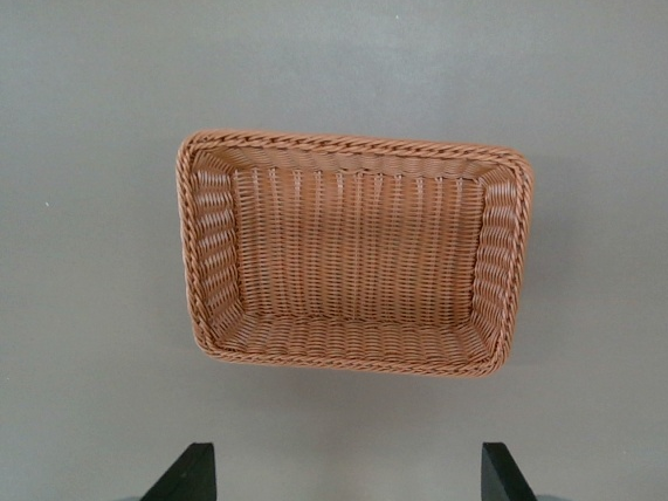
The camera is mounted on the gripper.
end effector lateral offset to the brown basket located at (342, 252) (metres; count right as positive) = -0.031
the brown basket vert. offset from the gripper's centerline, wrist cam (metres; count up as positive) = 0.064
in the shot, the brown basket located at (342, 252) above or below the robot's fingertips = above
